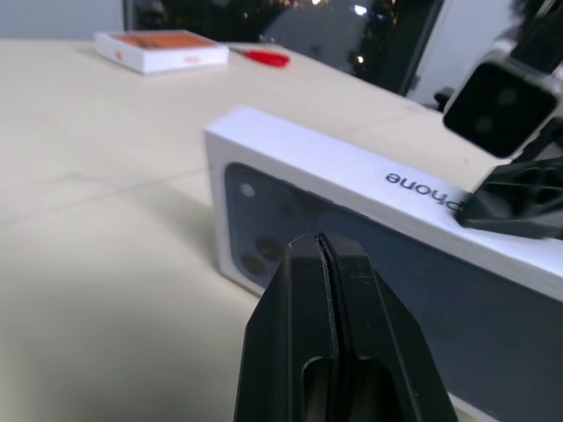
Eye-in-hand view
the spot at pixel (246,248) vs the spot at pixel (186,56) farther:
The spot at pixel (186,56).
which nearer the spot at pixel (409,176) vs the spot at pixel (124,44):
The spot at pixel (409,176).
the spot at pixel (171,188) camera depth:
28 cm.
